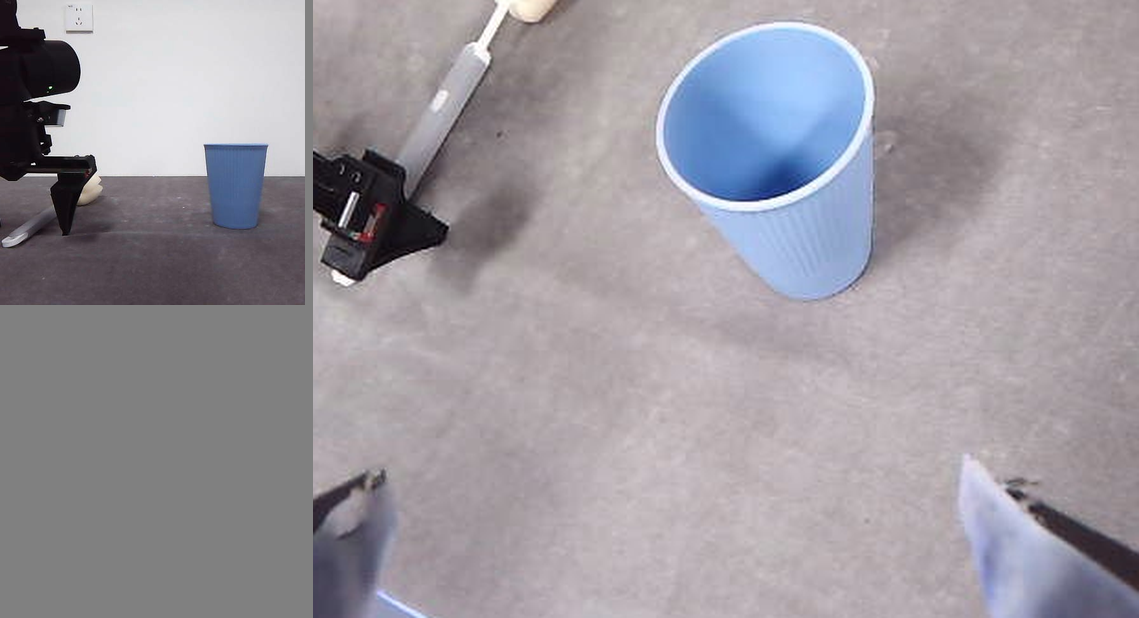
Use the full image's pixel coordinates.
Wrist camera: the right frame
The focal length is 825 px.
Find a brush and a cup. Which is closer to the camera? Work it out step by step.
Brush: pixel (451, 88), depth ≈ 50.3 cm
Cup: pixel (772, 152), depth ≈ 36.9 cm
Comparison: 36.9 < 50.3
Answer: cup
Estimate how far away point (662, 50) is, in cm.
47.7
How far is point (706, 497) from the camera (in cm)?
36.8
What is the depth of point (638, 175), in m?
0.45
